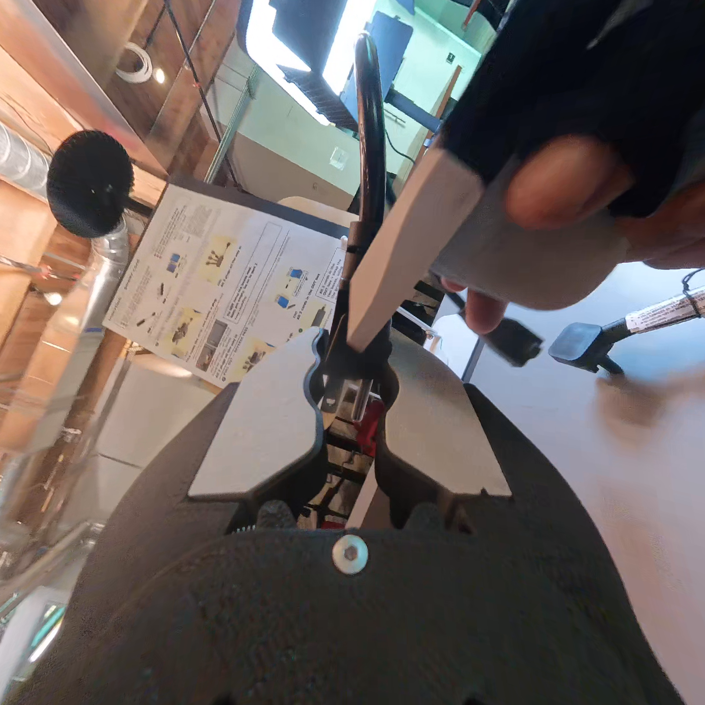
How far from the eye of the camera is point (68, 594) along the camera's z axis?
3583 mm

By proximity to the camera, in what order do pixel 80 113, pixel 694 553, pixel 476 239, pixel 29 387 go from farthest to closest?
pixel 29 387, pixel 80 113, pixel 694 553, pixel 476 239

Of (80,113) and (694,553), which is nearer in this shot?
(694,553)

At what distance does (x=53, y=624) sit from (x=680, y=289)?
265.83 inches

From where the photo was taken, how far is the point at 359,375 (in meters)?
0.11

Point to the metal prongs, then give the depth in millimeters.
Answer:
[361, 400], 122 millimeters

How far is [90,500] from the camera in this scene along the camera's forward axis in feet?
13.58

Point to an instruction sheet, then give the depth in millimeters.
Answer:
(213, 274), 486 millimeters

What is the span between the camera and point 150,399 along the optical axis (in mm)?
4266

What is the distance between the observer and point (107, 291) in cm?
271.5

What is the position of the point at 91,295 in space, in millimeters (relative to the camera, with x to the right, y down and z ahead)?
(-2316, -510, 2623)

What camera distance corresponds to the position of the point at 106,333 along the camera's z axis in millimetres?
4043

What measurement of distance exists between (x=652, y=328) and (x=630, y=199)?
0.18 metres

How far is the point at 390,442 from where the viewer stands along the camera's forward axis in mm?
74

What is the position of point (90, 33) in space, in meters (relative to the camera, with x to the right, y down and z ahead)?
(-1.999, -2.431, 2.257)

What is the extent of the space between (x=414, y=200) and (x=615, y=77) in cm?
4.0

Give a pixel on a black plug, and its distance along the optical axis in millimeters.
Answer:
(339,356), 109 millimeters

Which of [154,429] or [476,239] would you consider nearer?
[476,239]

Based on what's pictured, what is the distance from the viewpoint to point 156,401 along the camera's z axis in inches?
168.61

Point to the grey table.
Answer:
(572, 477)

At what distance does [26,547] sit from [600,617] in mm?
5655
